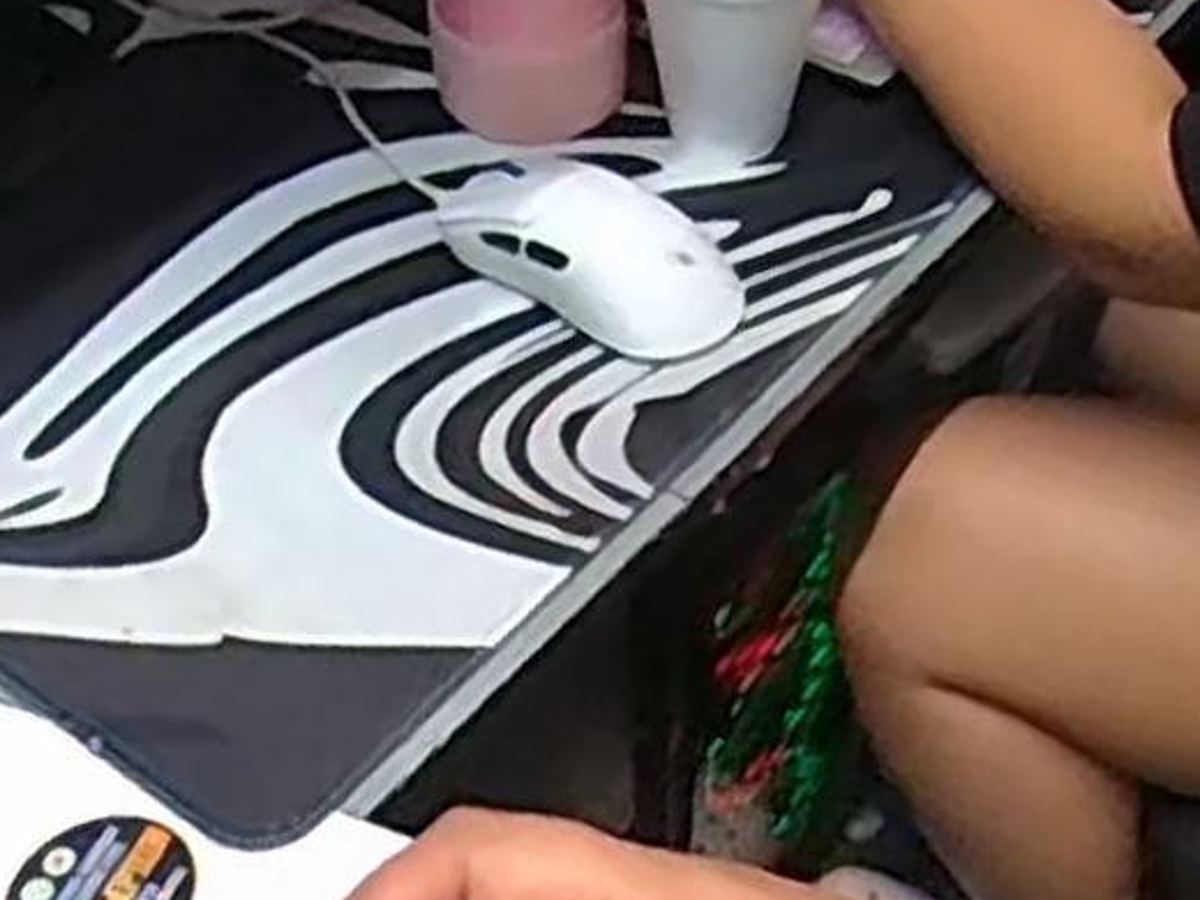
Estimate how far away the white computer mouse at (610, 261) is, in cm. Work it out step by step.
Edge pixels: (471, 179), (735, 332)
Actual size ≈ 10.7 cm
Apparent size = √((735 - 471)² + (332 - 179)²) = 305 px
Focal length ≈ 1690 px
Depth = focal length · actual size / apparent size = 1690 · 10.7 / 305 = 59.3 cm
